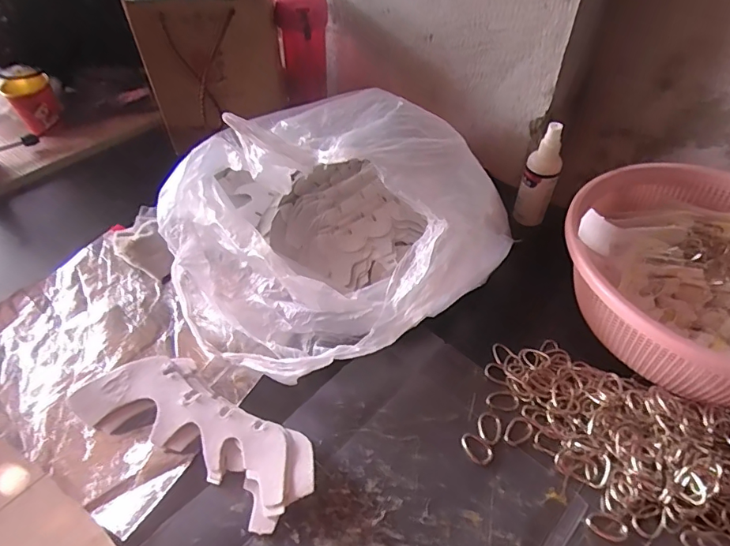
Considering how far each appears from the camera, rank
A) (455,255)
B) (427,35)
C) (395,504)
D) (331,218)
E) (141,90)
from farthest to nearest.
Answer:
(141,90), (427,35), (331,218), (455,255), (395,504)

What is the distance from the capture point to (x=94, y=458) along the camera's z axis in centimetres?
41.4

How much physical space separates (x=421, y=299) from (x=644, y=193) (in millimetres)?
298

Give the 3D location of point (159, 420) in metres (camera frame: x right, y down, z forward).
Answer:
(-0.180, 0.130, 0.420)

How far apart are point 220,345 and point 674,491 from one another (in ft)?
1.37

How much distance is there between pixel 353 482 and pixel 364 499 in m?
0.02

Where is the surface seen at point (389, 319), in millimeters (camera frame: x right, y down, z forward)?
(22, 42, 431)

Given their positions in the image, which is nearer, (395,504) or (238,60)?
(395,504)

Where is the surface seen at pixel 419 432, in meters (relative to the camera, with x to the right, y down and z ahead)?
(0.048, 0.143, 0.427)

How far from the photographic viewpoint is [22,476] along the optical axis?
111.8cm

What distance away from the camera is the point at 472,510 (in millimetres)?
380

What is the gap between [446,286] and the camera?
43.7 centimetres

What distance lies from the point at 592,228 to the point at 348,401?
0.27 meters

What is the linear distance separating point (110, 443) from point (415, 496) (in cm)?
27.2

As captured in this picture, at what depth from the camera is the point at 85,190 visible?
0.79 m

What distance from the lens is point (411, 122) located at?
470mm

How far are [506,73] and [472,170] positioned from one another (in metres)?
0.20

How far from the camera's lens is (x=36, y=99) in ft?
2.37

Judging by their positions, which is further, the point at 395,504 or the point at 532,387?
the point at 532,387

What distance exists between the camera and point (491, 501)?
0.39 m

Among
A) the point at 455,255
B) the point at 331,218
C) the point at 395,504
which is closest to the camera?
the point at 395,504

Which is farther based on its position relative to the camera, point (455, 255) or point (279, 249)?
point (279, 249)

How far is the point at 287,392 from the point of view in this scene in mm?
460
